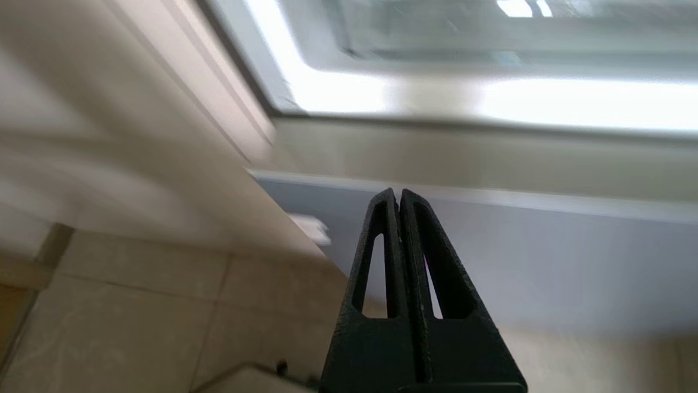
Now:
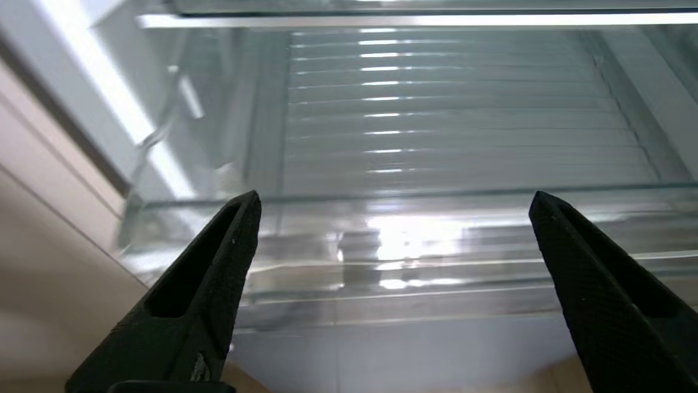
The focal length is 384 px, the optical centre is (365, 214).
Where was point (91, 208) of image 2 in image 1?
[205, 68]
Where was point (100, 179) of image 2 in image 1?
[211, 32]
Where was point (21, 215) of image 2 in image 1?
[148, 71]
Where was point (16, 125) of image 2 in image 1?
out of view
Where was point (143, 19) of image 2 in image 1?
out of view
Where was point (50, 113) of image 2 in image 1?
out of view
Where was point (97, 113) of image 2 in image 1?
out of view
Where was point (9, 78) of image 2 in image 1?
out of view
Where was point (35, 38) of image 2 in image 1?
out of view
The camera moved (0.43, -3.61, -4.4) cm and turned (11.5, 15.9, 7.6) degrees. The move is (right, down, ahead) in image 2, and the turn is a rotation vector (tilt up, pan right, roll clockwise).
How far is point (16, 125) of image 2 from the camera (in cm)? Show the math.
In image 1: out of view, so can't triangulate
Estimated depth ≈ 27.4 cm
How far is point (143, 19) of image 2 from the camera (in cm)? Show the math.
In image 1: out of view, so can't triangulate
Estimated depth ≈ 21.2 cm
